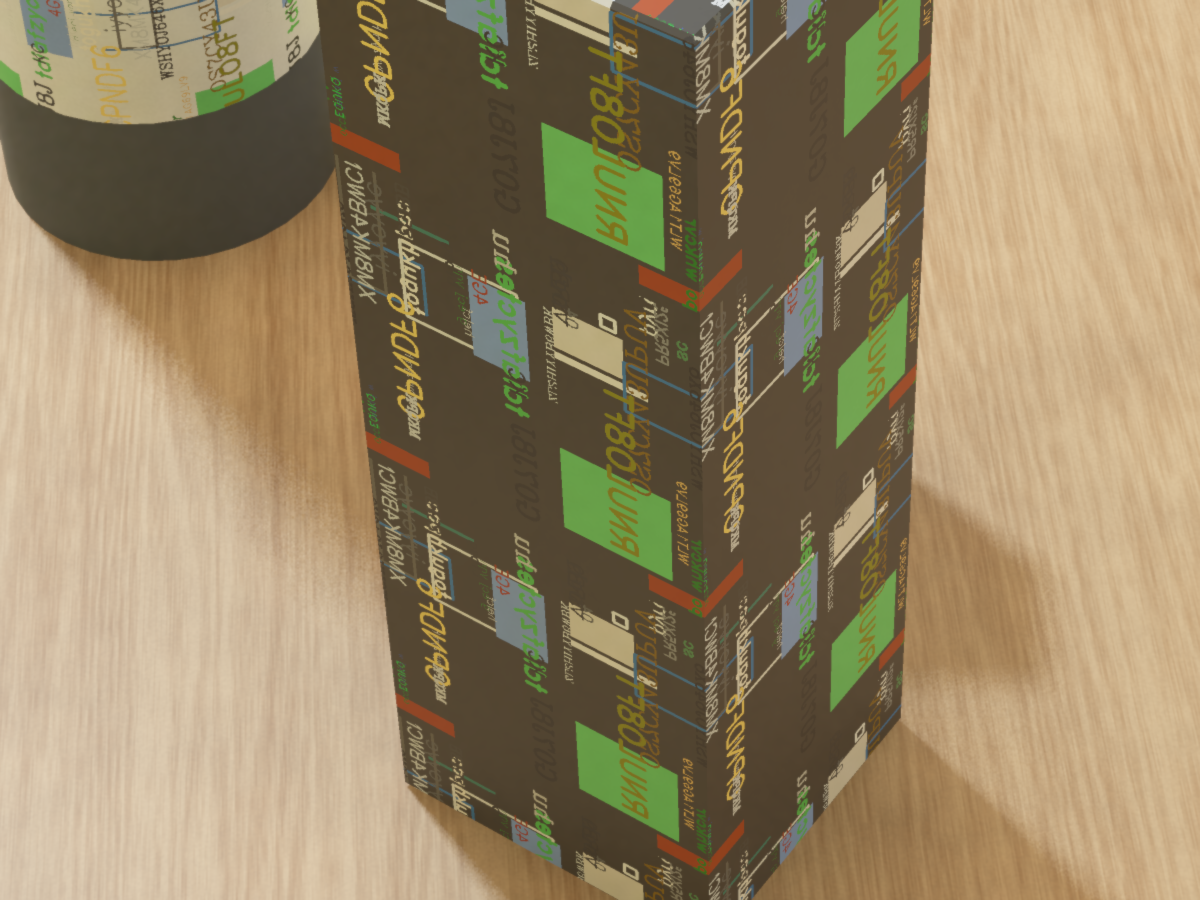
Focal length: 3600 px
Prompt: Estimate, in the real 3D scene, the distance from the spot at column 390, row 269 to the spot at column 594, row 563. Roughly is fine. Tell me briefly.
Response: Straight line: 6 cm.

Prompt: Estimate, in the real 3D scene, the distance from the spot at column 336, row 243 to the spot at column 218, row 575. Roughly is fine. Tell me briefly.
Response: Straight line: 10 cm.

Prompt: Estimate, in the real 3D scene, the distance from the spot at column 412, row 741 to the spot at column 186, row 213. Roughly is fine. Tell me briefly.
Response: Straight line: 16 cm.

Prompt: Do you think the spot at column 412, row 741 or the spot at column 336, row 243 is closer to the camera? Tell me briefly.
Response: the spot at column 412, row 741

